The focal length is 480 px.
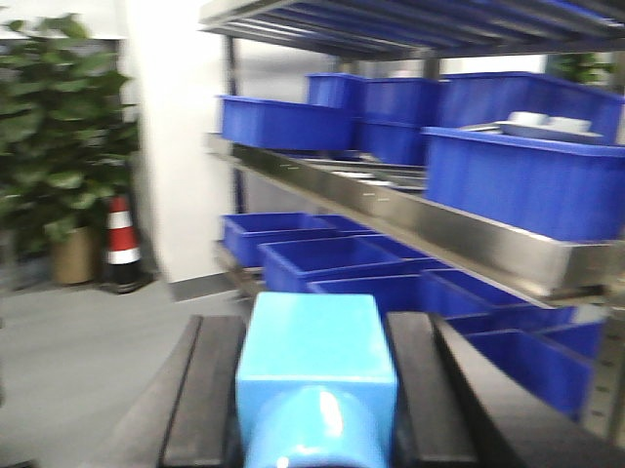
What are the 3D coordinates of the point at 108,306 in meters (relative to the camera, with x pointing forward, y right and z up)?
(2.536, -1.057, -0.462)

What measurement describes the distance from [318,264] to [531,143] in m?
1.316

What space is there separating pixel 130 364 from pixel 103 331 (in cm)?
34.0

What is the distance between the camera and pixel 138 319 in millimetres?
2407

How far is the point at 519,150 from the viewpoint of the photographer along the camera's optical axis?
847 mm

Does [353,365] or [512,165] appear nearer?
[353,365]

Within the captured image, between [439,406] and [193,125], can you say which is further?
[193,125]

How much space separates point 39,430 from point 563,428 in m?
2.021

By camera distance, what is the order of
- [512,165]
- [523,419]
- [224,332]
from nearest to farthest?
[523,419], [224,332], [512,165]

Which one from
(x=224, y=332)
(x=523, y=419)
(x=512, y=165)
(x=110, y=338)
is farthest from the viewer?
(x=110, y=338)

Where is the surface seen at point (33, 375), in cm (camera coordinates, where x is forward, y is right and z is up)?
(198.4, -113.1, -64.4)

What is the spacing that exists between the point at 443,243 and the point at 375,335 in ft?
2.872

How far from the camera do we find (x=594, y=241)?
79.9 centimetres

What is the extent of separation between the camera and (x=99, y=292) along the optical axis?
268.9cm

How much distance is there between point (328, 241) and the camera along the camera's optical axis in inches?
83.26

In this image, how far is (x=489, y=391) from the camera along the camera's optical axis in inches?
3.30

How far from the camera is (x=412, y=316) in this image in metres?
0.110

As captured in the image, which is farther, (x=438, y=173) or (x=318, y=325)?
(x=438, y=173)

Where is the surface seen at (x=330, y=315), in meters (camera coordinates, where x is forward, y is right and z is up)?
(0.109, 0.004, -0.022)

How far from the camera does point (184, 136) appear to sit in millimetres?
2378

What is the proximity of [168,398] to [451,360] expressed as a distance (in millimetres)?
52

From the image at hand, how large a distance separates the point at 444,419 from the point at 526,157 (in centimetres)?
83.7

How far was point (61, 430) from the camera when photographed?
1.695m
